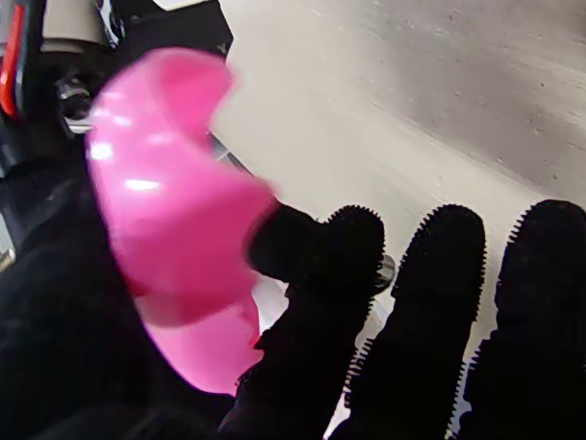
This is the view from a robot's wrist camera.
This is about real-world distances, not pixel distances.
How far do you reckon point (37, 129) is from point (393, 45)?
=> The Euclidean distance from point (37, 129) to point (393, 45) measures 20.5 centimeters.
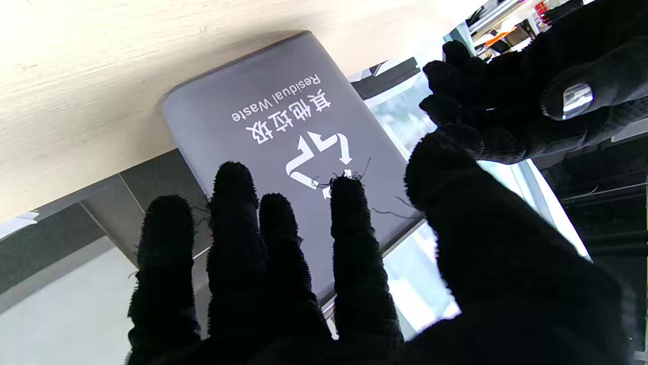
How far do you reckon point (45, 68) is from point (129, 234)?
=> The Euclidean distance from point (45, 68) to point (129, 234) measures 31.1 centimeters.
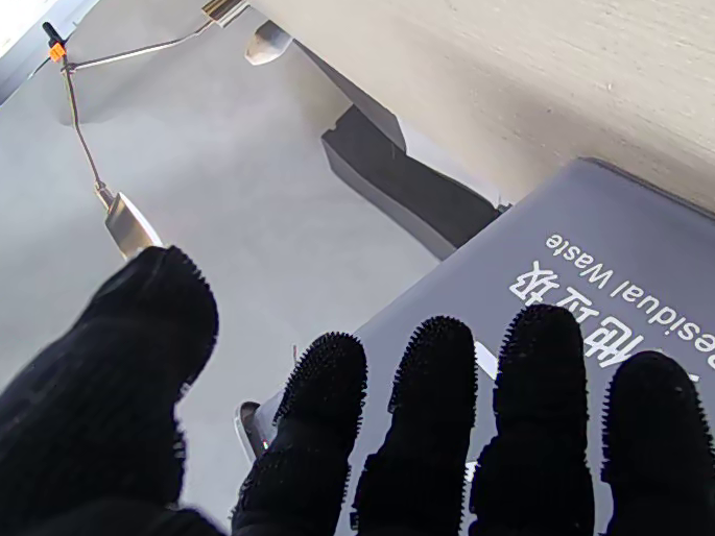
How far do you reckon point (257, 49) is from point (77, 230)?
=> The Euclidean distance from point (257, 49) to point (77, 230) measures 39.1 centimeters.
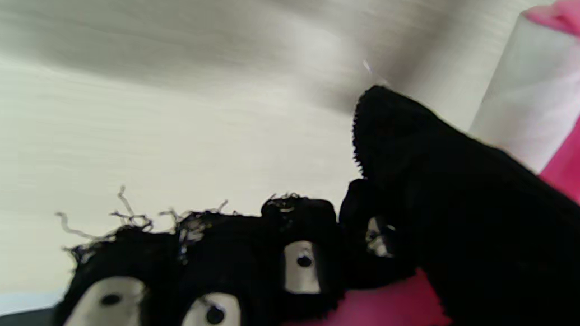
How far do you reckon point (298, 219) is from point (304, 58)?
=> The Euclidean distance from point (298, 219) to point (304, 58) measures 8.0 centimeters.
